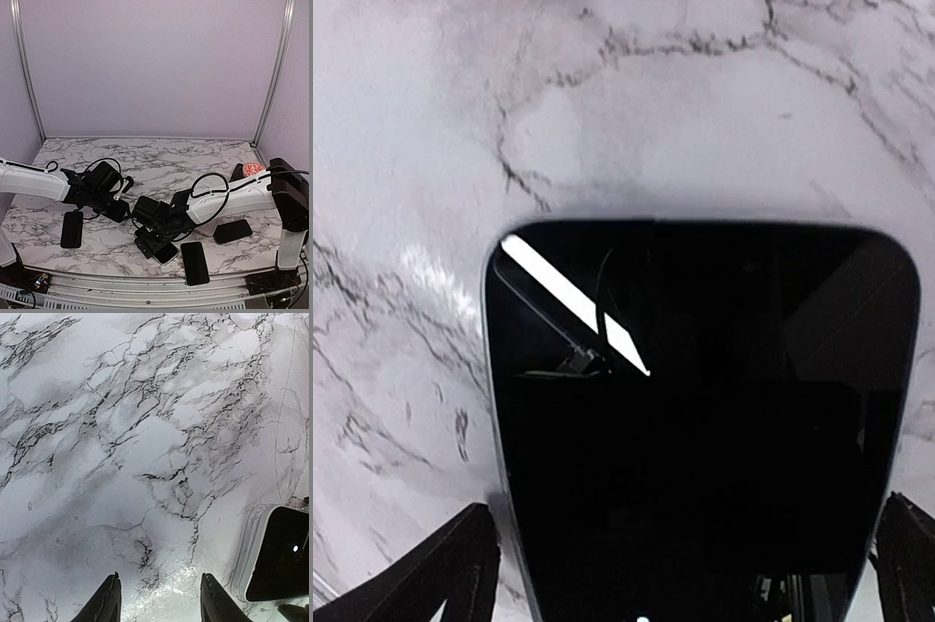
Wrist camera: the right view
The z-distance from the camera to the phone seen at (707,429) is 8.9 centimeters.
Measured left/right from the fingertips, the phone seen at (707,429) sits 0.4 centimeters to the right.
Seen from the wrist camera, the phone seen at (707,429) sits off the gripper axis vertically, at 2.6 centimeters up.
